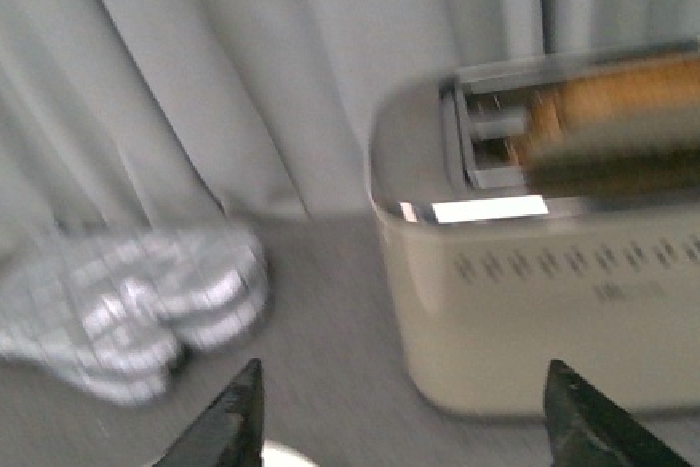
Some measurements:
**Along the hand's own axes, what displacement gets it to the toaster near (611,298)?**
right by 126 millimeters, then down by 116 millimeters, then forward by 181 millimeters

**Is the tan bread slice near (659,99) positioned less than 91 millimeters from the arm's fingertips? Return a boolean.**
false

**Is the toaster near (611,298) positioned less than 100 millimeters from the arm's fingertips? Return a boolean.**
false

